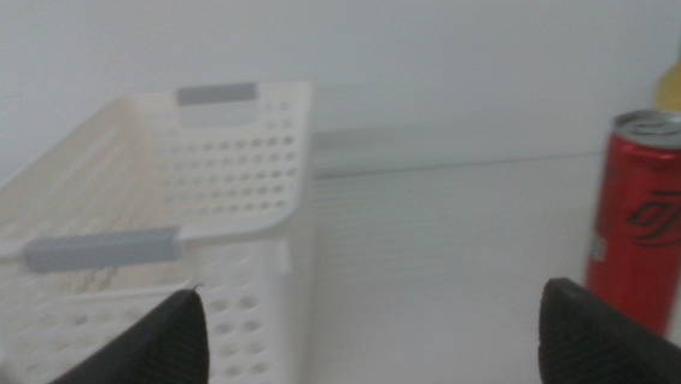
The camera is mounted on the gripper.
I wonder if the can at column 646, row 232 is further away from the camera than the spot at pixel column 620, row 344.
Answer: Yes.
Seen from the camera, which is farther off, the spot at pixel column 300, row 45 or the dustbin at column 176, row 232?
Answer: The spot at pixel column 300, row 45.
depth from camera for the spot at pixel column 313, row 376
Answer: 36.8 centimetres.
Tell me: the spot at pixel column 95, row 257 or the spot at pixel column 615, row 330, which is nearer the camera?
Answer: The spot at pixel column 615, row 330.
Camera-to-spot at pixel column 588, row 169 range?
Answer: 59.9 centimetres.
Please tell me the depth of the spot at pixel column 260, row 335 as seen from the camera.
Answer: 29.4 centimetres.
